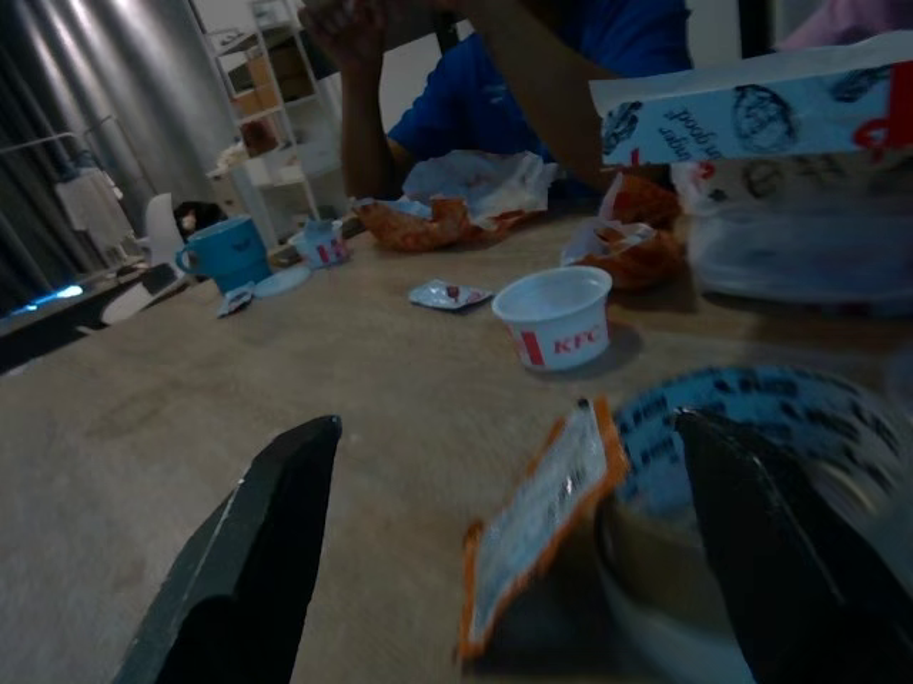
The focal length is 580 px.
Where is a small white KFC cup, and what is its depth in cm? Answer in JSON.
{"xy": [554, 317], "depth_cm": 30.7}
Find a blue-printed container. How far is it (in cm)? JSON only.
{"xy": [656, 445], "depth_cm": 18.5}
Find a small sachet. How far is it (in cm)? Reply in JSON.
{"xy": [534, 532], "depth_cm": 17.5}
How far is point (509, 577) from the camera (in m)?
0.175
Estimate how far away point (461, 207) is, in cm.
57.3
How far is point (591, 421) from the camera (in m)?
0.180
